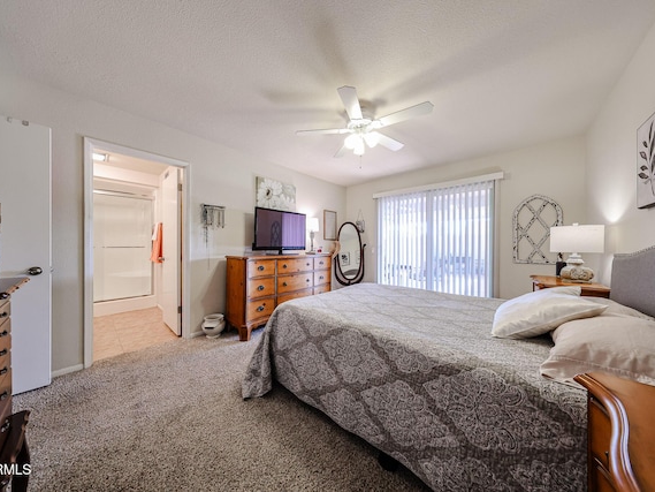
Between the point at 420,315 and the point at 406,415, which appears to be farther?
the point at 420,315

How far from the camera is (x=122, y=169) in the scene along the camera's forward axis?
12.3 feet

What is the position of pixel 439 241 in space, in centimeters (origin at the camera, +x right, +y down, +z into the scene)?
(176, -7, 393)

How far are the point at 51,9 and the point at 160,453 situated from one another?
2550 millimetres

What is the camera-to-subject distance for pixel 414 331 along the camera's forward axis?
1371mm

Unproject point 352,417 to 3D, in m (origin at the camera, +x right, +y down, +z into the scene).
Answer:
(0.14, 0.96, 1.36)

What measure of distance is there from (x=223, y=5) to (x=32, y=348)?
2725mm

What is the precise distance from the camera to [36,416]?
1478 mm

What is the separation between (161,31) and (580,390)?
2642 mm

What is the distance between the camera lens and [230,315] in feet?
9.96

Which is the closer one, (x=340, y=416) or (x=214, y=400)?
(x=340, y=416)

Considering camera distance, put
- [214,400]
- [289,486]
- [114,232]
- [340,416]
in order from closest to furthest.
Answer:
1. [289,486]
2. [340,416]
3. [214,400]
4. [114,232]

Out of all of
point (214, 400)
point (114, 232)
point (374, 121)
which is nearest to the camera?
point (214, 400)

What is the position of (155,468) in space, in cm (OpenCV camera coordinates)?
(-88, 113, 118)

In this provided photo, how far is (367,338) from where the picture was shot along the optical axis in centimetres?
135

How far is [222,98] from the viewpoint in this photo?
209 cm

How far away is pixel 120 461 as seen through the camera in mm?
1206

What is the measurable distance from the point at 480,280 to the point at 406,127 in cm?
241

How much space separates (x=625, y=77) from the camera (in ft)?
6.13

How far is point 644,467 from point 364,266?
4.55 meters

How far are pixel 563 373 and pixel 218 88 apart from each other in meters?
2.69

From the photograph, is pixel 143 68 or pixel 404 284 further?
pixel 404 284

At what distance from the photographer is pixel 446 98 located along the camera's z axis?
2.14 metres
